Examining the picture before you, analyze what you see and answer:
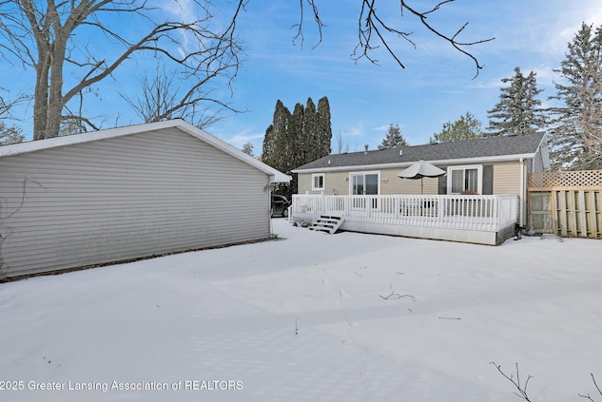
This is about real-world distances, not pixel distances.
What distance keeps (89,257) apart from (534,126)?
2922 centimetres

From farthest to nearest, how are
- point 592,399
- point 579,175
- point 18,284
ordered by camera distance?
point 579,175
point 18,284
point 592,399

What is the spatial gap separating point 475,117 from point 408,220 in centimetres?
2177

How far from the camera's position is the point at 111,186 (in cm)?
623

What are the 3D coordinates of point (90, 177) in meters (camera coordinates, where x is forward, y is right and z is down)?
(5.94, -4.40, -0.50)

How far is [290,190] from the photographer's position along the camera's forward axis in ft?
65.7

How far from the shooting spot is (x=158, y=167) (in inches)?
275

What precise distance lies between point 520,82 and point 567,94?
11.6 ft

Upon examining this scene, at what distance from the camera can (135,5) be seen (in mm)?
9304

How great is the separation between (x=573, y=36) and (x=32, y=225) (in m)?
29.7

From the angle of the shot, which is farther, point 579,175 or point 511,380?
point 579,175

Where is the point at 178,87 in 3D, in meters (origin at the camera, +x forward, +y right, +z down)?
(16.11, -6.98, -6.44)

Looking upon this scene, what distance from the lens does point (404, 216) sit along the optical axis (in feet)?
31.6

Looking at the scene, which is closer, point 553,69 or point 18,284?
point 18,284

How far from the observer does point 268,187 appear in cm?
942

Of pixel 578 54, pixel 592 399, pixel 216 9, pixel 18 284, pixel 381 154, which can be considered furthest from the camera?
pixel 578 54

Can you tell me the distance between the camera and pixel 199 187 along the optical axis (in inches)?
306

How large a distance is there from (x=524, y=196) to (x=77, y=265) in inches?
514

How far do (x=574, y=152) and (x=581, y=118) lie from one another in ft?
47.6

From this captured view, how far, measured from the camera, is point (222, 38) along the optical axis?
7.77 feet

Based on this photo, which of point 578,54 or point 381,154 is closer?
point 381,154

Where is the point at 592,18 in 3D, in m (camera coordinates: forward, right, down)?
(2.75, 2.85, -1.78)

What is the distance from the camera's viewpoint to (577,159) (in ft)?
61.6
